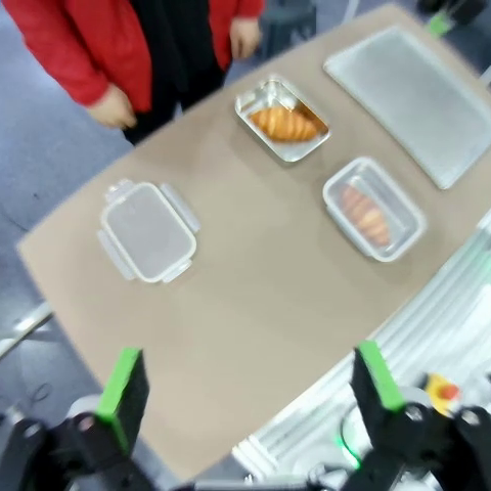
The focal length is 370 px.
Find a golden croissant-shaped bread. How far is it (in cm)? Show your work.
Location: (283, 125)
Edges: (255, 124), (313, 124)
Apparent size = 313 − 255 = 58 px
Physical size ≈ 12.1 cm
Distance from the camera = focal length × physical size ÷ apparent size = 370 × 12.1 ÷ 58 = 77.2 cm
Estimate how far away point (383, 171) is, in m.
0.75
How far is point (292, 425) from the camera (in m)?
0.77
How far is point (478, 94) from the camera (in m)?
0.81
